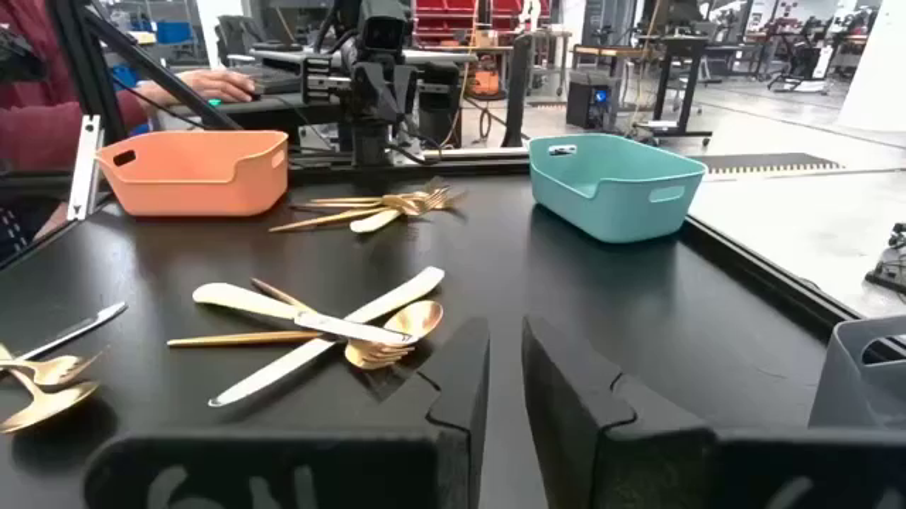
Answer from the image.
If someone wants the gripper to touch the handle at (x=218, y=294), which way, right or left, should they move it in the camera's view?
left
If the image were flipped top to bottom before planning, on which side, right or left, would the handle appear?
left
